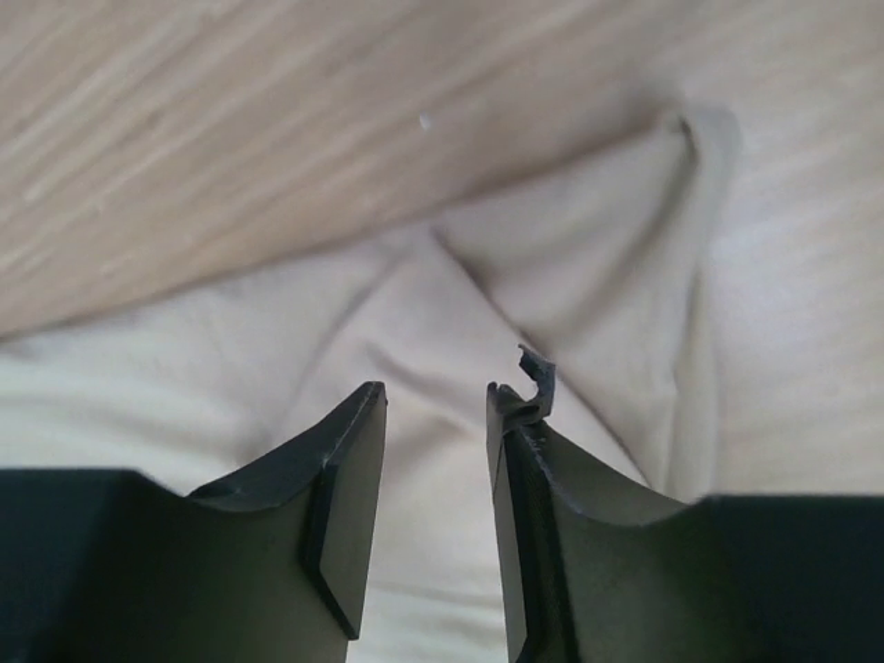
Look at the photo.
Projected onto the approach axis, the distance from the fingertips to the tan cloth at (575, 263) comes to 66 mm.
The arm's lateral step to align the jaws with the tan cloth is 51 mm to the right.
